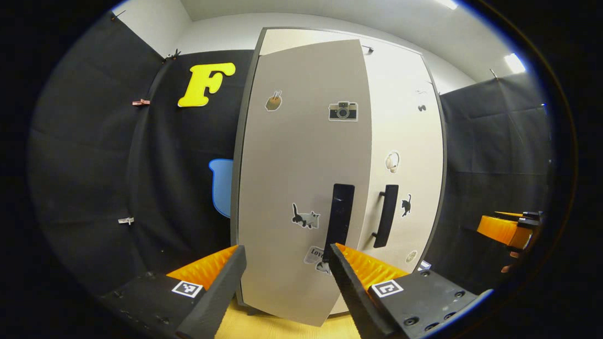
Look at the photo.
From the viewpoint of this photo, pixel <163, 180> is 70.0 centimetres away.
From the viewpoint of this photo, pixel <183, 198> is 73.1 centimetres away.
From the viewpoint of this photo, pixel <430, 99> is 31.2 centimetres away.
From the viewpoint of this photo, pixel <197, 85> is 74.5 centimetres away.
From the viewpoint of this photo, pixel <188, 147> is 74.1 centimetres away.
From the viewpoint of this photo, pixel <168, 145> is 71.0 centimetres away.
